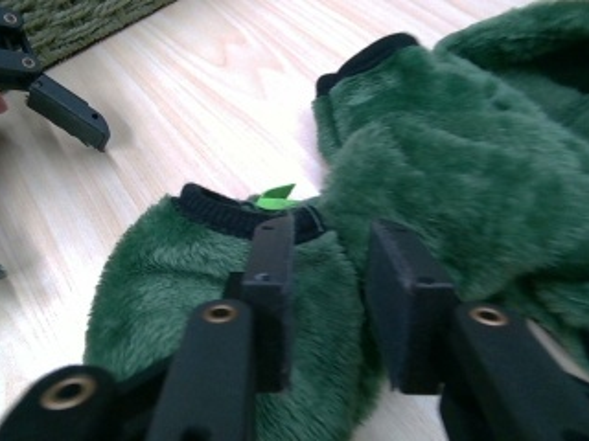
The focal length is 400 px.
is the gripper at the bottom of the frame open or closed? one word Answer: Open
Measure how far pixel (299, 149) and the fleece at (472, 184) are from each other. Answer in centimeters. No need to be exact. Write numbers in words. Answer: ten centimetres
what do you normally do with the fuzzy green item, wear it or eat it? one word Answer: Wear
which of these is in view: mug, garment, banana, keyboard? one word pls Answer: Garment
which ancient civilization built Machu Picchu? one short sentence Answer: Machu Picchu was built by the Inca.
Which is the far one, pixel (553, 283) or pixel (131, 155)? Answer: pixel (131, 155)
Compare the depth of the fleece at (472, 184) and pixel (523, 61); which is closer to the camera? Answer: the fleece at (472, 184)
